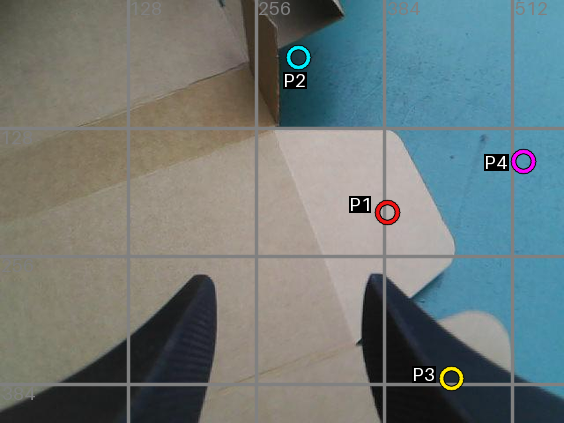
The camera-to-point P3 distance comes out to 0.072 m.
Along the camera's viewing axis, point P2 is 0.476 m out.
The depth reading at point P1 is 0.354 m.
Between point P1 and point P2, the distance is 0.214 m.
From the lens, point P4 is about 0.391 m away.
